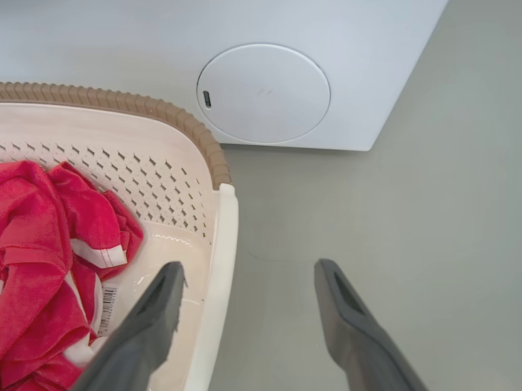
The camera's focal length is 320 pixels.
**Question:** How wide does the round cover measure? Answer in a sentence.
**Answer:** That'd be about 11.6 centimetres.

**Question:** Tell me the distance from the camera to the round cover. Answer in a sentence.
**Answer:** It's about 28.4 centimetres away.

